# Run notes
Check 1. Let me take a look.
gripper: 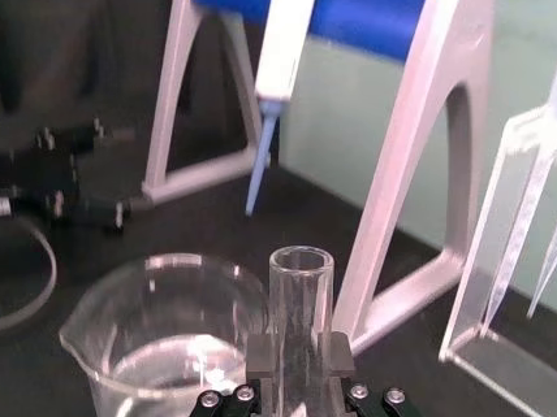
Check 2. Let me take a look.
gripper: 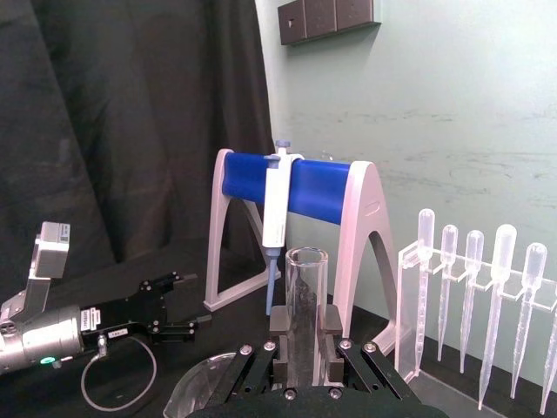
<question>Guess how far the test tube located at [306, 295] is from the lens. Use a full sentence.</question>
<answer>From the viewpoint of this photo, the test tube located at [306, 295] is 142mm away.</answer>
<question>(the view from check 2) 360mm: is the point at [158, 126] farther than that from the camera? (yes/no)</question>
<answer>Yes.</answer>
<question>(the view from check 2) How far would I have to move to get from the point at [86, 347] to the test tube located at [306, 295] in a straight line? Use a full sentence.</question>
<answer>Going straight from the point at [86, 347] to the test tube located at [306, 295] covers 376mm.</answer>
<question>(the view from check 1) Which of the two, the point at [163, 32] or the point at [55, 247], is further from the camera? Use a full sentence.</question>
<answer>Comparing the point at [163, 32] with the point at [55, 247], the object at greater depth is the point at [163, 32].</answer>
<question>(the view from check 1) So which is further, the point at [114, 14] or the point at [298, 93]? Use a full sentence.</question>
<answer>Comparing the point at [298, 93] and the point at [114, 14], the more distant object is the point at [298, 93].</answer>
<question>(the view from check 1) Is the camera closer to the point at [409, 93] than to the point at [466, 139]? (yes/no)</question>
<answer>Yes.</answer>
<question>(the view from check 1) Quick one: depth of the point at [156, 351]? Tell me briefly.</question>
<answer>The point at [156, 351] sits 291mm from the camera.</answer>
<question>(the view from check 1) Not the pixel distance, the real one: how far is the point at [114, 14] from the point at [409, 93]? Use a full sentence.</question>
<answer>The distance from the point at [114, 14] to the point at [409, 93] is 620mm.</answer>
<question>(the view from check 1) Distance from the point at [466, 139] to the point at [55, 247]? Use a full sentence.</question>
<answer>As the crow flies, the point at [55, 247] to the point at [466, 139] is 376mm.</answer>
